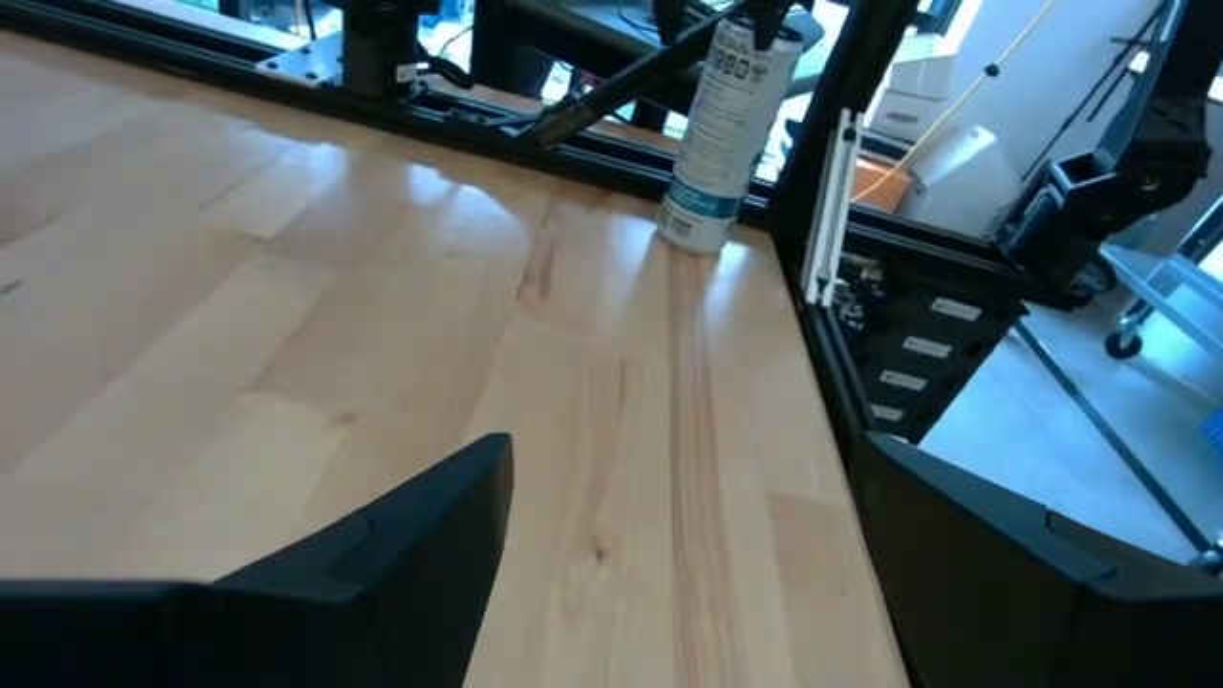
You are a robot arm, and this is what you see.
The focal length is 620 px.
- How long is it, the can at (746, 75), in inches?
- 5.5 in
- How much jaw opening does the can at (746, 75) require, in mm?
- 53 mm
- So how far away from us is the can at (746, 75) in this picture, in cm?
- 38.8 cm
